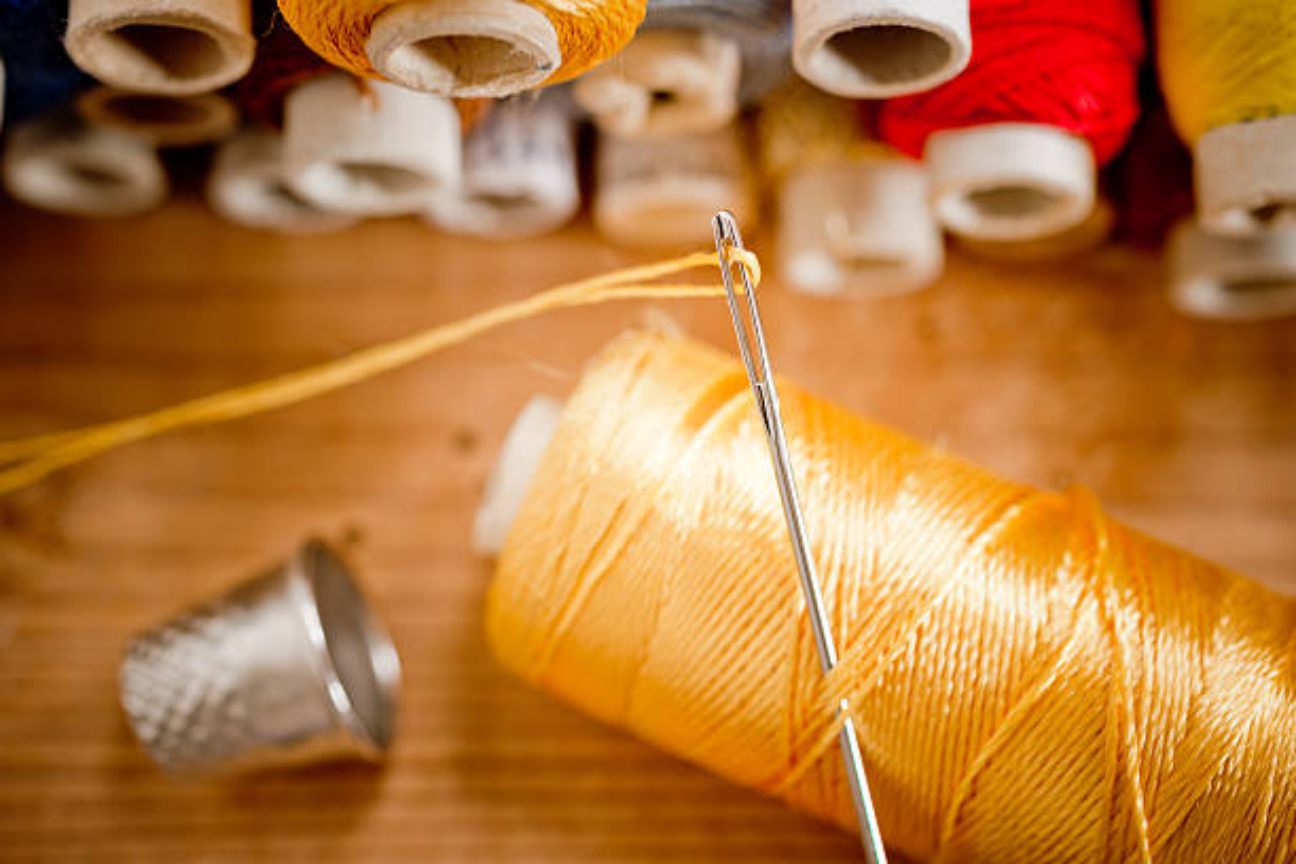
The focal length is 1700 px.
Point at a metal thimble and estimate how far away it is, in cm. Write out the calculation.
Position in the image: (265, 674)
Endpoints: (126, 710), (390, 642)
Size in the image = sqrt((390 - 126)**2 + (710 - 642)**2) = 273 px
Real size ~ 2.4 cm
Distance = focal length * real size / size in the image = 1700 * 2.4 / 273 = 14.9 cm
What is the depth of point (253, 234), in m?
0.174
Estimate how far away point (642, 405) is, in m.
0.140
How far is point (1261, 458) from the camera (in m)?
0.167
